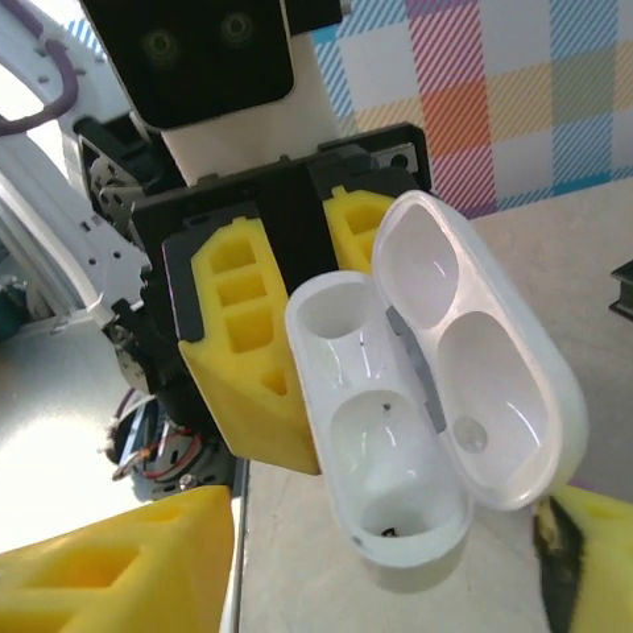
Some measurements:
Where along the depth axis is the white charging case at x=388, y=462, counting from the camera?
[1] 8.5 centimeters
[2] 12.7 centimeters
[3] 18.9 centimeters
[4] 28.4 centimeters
1
